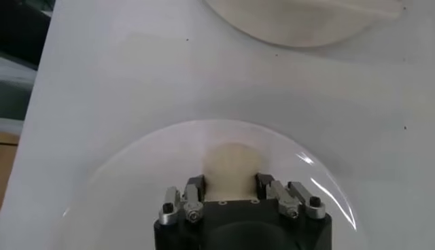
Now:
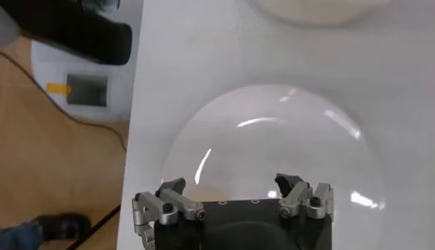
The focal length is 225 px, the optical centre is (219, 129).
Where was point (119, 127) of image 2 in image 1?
hidden
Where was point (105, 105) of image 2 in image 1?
hidden
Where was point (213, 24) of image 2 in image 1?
[155, 28]
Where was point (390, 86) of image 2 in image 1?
[377, 124]
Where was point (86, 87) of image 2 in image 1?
[18, 97]
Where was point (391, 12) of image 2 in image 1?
[376, 35]
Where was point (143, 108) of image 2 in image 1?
[38, 139]
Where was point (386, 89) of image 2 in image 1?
[373, 127]
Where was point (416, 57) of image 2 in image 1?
[405, 90]
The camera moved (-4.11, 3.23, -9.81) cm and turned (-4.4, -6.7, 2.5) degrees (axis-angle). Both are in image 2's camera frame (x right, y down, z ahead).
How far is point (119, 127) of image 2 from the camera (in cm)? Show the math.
Same point in image 1: hidden, so can't triangulate
Estimated depth ≈ 105.1 cm
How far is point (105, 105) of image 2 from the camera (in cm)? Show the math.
Same point in image 1: hidden, so can't triangulate
Estimated depth ≈ 84.7 cm
